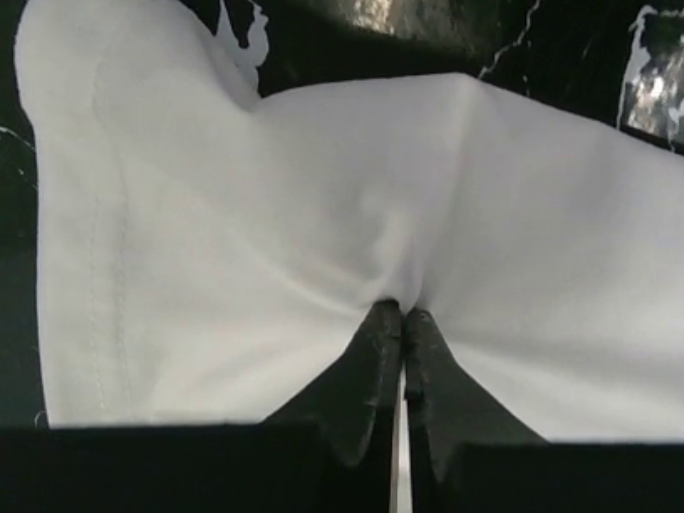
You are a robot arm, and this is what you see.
straight-line distance point (66, 381) to point (150, 134) (centimeters): 8.6
nearer item, point (381, 347) vs point (150, 134): point (381, 347)
camera proximity point (279, 364) vs point (654, 238): point (654, 238)
more distant: point (66, 381) or point (585, 156): point (66, 381)
point (381, 347) to point (673, 250) straight line (centimeters): 6.1
distance from point (654, 238) to point (279, 364) (centimeters): 9.0
